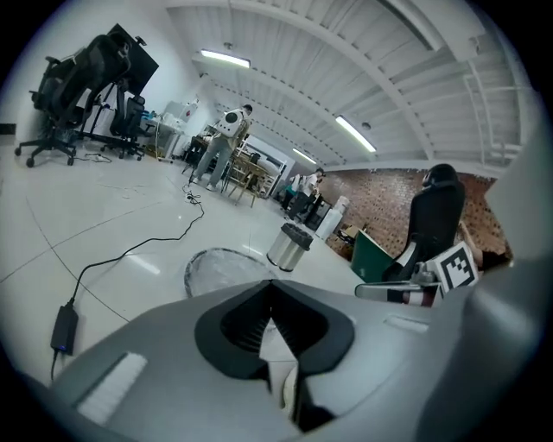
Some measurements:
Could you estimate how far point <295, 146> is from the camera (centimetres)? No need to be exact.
About 551 cm.
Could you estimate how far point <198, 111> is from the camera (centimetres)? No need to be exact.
About 337 cm.
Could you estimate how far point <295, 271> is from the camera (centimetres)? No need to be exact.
About 102 cm.
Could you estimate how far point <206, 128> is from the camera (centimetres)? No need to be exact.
About 449 cm.
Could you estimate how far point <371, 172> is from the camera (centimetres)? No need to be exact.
About 323 cm.
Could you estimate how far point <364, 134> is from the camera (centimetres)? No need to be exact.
About 269 cm.
